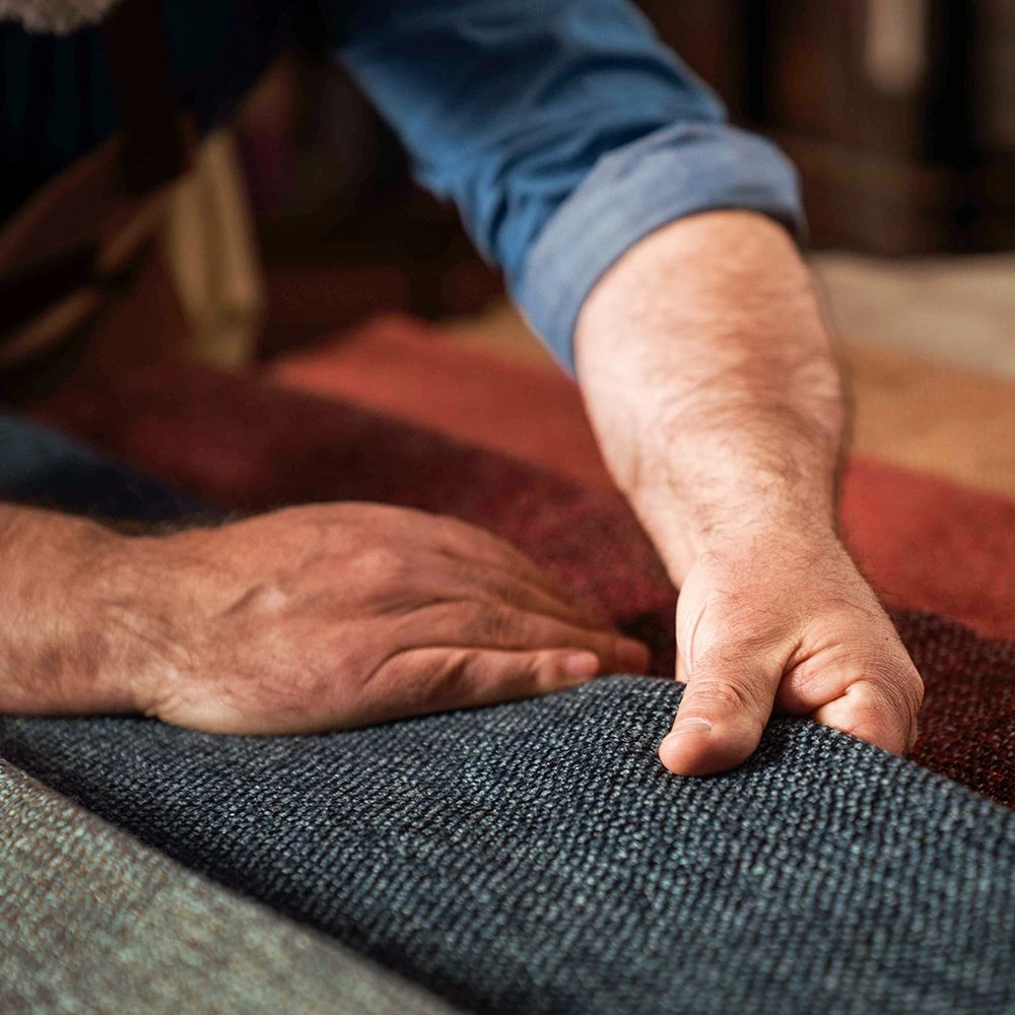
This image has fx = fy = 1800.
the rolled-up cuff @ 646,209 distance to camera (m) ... 0.801
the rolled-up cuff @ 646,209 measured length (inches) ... 5.3
